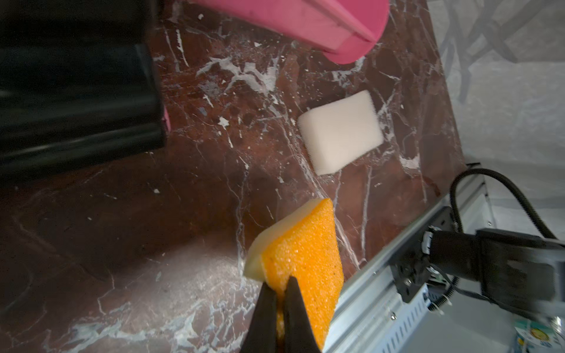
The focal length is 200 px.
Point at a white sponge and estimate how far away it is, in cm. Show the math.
Position in the image: (340, 129)
Edge pixels: (331, 103), (352, 160)
Apparent span = sqrt((352 - 331)^2 + (160 - 103)^2) = 61 px
Physical span ≈ 6.9 cm
Depth = focal length * physical span / apparent span = 200 * 6.9 / 61 = 22.6 cm
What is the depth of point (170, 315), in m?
0.161
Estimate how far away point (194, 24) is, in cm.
18.6
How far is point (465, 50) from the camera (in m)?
0.457
